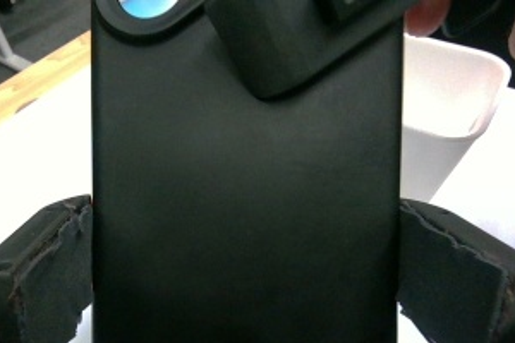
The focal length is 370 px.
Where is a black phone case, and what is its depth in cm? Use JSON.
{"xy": [244, 258], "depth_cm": 8.0}
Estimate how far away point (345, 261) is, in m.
0.080
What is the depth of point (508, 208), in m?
0.276
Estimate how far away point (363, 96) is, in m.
0.080
